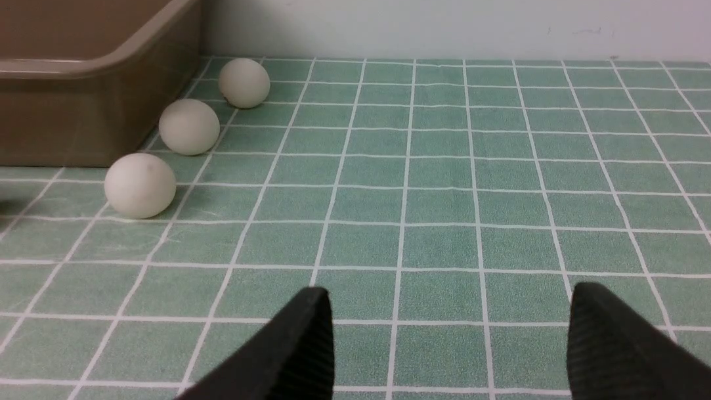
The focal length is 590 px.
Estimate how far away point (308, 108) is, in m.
0.50
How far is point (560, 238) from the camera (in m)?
0.37
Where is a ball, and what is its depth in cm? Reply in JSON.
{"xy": [138, 177], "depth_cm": 35.8}
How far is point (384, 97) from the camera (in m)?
0.52
